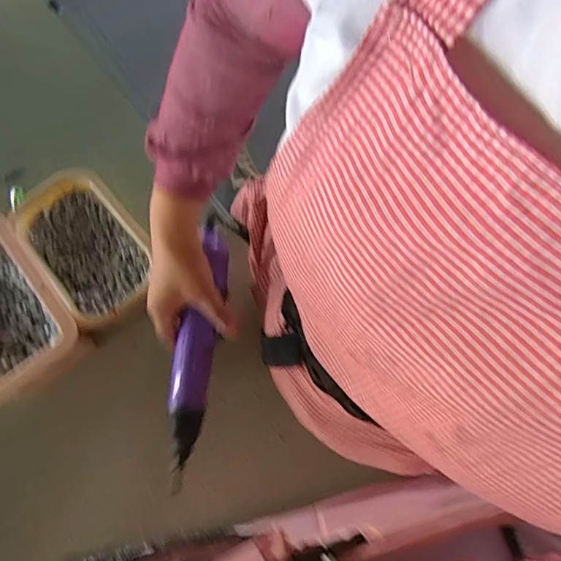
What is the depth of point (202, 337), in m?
0.452
